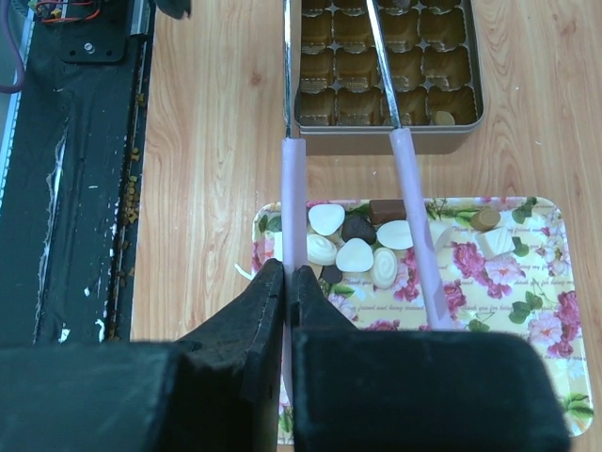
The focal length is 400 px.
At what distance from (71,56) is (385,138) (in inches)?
13.62

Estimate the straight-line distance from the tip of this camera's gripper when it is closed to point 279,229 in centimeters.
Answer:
24.1

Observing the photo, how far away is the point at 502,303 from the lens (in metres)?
0.371

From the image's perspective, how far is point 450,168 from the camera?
407 mm

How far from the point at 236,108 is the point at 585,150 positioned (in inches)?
14.38

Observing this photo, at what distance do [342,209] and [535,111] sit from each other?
0.238 meters

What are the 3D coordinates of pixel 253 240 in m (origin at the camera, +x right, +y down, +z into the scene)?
(-0.044, 0.013, 0.374)

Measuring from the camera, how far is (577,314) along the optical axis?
1.171ft

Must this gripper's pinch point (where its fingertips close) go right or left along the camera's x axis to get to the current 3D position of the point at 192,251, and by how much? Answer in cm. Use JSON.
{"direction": "left", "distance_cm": 10.0}

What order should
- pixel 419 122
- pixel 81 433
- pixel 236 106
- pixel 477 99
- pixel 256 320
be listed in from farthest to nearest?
pixel 236 106, pixel 419 122, pixel 477 99, pixel 256 320, pixel 81 433

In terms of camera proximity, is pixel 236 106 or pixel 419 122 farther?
pixel 236 106

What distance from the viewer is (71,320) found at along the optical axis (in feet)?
1.236

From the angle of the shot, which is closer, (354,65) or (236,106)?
(354,65)

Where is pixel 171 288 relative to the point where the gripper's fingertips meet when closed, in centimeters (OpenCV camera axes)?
(-11.8, 4.2, 23.4)

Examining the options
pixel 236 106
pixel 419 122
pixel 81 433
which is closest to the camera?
pixel 81 433

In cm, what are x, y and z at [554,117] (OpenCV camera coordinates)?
(26.8, -11.5, 41.9)

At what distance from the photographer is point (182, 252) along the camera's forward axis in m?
0.390

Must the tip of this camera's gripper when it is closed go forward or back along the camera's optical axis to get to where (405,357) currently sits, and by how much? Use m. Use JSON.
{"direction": "back", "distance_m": 0.116}

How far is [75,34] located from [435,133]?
15.62 inches

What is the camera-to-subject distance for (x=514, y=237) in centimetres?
38.7

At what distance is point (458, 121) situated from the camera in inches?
15.19

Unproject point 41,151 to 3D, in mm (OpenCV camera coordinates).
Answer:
(-265, -77, 411)

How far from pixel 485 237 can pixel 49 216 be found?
0.421 metres

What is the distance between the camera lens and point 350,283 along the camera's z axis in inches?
14.83

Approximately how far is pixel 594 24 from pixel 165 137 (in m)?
0.489

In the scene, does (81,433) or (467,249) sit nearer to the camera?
(81,433)

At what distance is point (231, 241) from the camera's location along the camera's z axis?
0.392m
